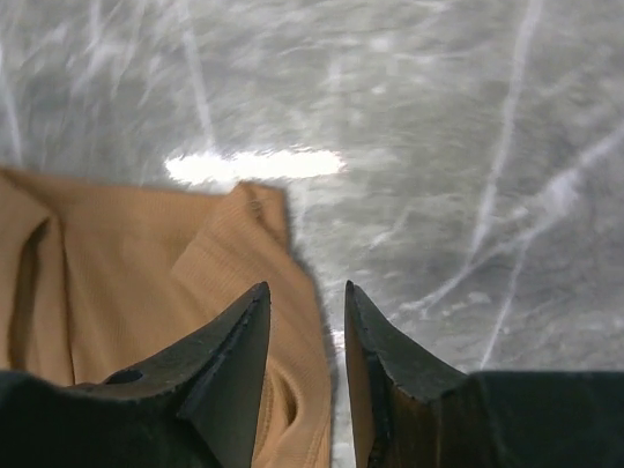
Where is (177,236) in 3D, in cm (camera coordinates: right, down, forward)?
(-6.5, 0.1, 22.0)

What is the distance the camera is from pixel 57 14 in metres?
0.227

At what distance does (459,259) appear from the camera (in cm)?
19.6

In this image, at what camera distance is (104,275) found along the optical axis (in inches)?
9.25

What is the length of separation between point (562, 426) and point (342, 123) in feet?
0.594

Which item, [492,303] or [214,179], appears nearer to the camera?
[492,303]

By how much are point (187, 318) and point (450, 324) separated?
0.411 ft

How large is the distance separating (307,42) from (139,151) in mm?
98

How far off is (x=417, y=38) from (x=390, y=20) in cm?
1.4

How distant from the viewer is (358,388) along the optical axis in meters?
0.099

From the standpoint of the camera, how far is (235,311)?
0.117 m

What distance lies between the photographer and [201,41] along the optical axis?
21.1cm

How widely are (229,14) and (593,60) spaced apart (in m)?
0.154

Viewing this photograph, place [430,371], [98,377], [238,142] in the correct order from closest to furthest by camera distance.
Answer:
[430,371], [238,142], [98,377]

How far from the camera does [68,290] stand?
24.3cm

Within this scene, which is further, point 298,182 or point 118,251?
point 118,251

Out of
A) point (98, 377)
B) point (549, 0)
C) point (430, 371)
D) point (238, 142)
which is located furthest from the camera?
point (98, 377)

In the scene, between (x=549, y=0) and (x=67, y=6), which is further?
(x=67, y=6)

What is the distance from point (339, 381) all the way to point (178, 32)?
18.1 centimetres

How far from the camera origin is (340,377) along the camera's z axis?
0.708 ft

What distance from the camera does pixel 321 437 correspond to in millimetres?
214

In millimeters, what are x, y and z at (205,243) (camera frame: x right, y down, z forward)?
(-48, 4, 205)

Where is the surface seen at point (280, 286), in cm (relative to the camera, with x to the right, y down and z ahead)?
(-1.4, 2.4, 20.6)
